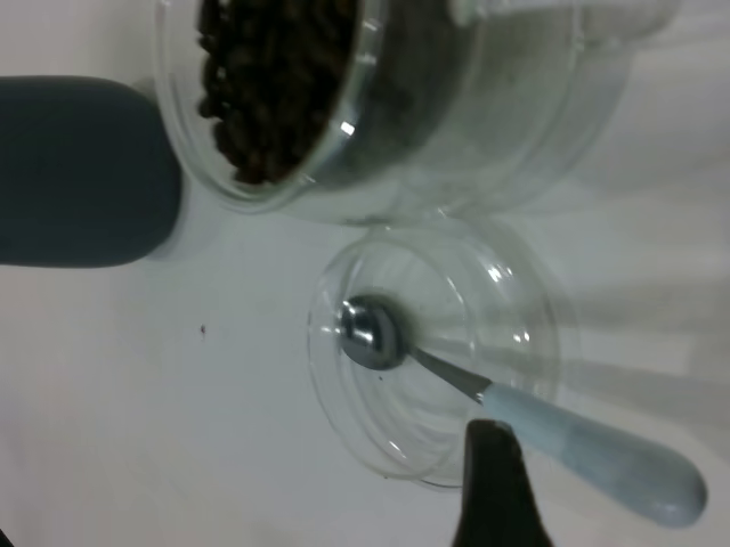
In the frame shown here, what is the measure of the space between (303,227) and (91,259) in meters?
0.122

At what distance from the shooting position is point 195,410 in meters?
0.359

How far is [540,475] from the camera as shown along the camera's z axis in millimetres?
203

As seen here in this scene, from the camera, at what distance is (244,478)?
0.328 m

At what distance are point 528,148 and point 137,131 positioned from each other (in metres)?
0.203

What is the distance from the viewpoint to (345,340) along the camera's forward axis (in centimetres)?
25.8

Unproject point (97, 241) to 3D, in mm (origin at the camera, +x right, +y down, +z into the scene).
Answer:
(-121, -18, 324)

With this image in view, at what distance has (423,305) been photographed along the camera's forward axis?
0.232m

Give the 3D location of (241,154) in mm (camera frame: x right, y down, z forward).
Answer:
(-30, -32, 175)

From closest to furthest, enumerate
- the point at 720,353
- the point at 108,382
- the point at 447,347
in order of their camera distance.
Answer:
the point at 720,353 < the point at 447,347 < the point at 108,382

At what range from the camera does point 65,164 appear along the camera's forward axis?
30.0 centimetres

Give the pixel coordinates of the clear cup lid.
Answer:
(439, 348)

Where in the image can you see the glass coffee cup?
(297, 91)

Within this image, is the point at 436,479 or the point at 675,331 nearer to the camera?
the point at 675,331

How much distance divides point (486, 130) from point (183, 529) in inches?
11.30

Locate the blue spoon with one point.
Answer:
(569, 439)

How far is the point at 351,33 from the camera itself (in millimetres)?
158

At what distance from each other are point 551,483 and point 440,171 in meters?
0.099

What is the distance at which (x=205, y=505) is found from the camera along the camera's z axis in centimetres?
35.9

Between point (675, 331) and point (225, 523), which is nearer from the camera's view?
point (675, 331)
